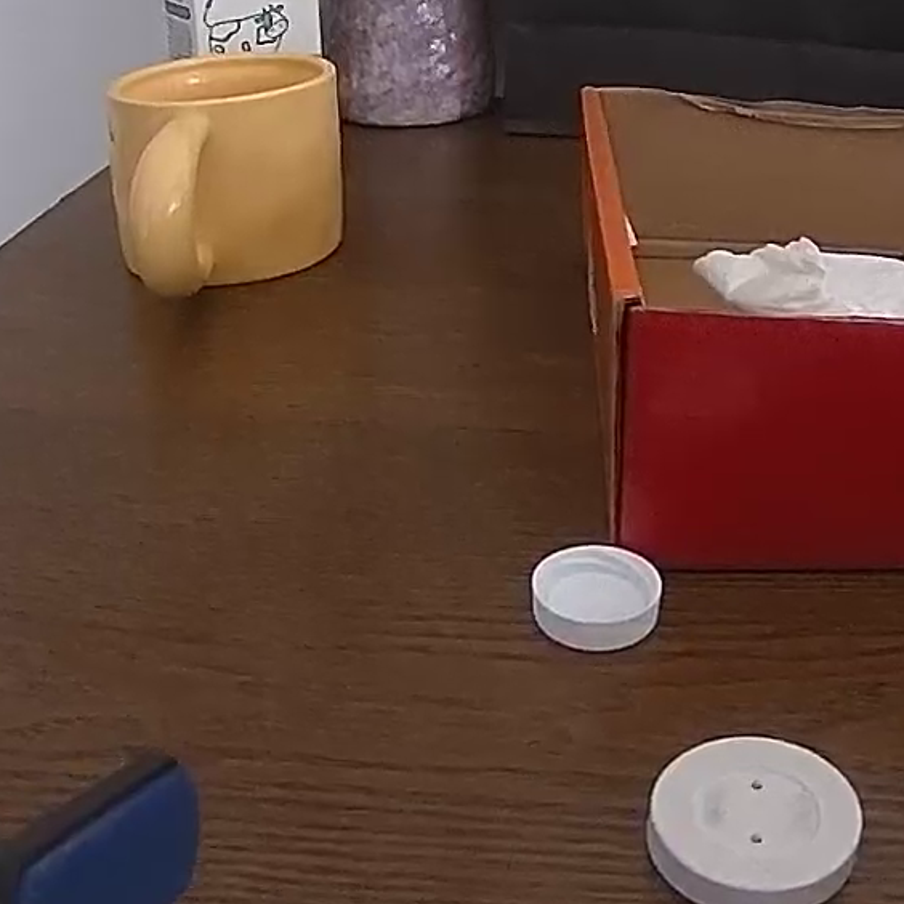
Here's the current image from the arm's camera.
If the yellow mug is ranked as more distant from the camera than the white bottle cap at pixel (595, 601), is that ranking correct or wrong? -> Correct
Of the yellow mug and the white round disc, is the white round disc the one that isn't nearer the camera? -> No
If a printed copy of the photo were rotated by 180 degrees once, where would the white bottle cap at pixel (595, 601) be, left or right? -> Left
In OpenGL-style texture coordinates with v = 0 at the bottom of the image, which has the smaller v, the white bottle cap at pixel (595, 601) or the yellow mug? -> The white bottle cap
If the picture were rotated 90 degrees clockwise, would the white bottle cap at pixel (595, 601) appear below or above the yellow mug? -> Below
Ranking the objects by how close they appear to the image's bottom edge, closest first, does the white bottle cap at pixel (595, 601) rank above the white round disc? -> No
